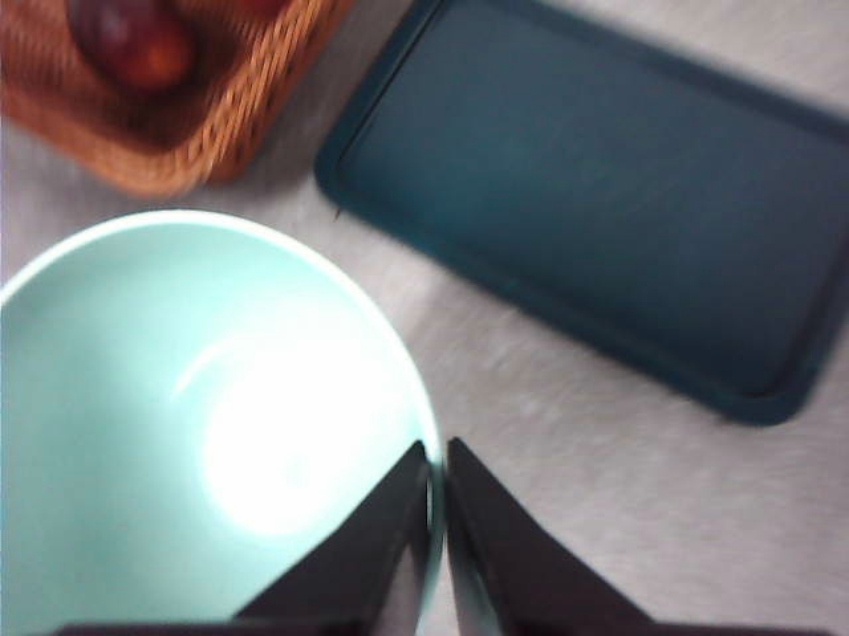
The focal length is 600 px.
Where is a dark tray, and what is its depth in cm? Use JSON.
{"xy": [644, 198], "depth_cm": 29.8}
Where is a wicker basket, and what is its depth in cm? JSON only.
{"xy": [146, 139], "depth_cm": 34.2}
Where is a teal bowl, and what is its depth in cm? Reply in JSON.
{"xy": [210, 394], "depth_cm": 17.7}
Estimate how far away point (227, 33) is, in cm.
35.3
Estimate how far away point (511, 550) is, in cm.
8.0
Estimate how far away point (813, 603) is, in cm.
24.8
